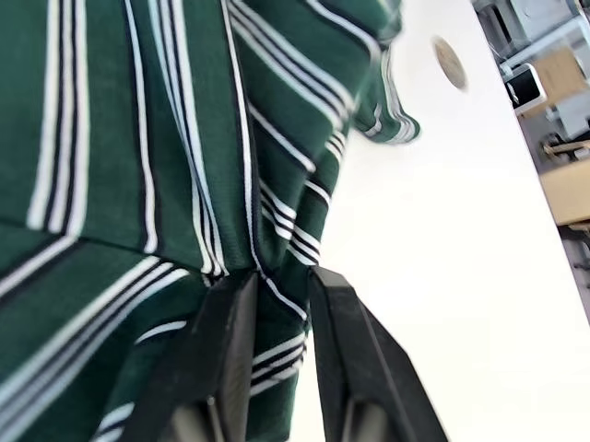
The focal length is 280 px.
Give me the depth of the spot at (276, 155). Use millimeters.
99

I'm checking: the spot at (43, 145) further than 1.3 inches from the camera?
Yes

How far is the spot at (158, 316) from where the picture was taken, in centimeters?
8.3

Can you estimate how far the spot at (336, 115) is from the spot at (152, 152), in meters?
0.064

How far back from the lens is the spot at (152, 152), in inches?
3.5

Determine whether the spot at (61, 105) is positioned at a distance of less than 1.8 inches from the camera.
No

